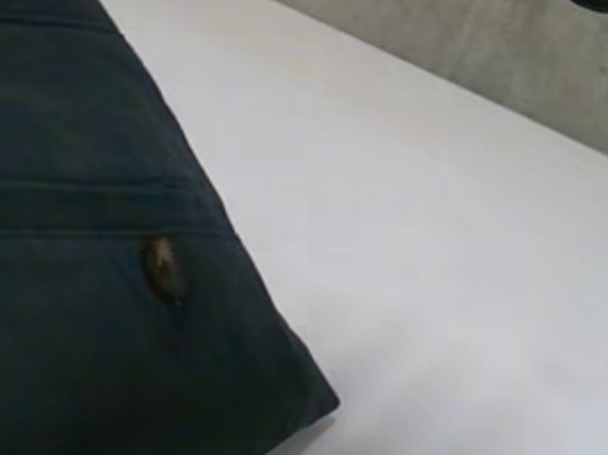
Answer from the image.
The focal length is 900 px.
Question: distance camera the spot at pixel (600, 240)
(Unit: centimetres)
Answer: 52.9 centimetres, roughly.

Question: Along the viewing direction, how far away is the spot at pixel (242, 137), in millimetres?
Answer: Roughly 496 millimetres from the viewpoint.

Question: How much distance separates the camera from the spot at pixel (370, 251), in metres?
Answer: Approximately 0.421 metres.

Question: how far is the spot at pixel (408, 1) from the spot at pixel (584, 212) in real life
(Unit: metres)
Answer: Somewhere around 0.261 metres.

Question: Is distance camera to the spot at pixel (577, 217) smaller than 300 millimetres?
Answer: No

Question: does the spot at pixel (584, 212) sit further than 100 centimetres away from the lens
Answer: No

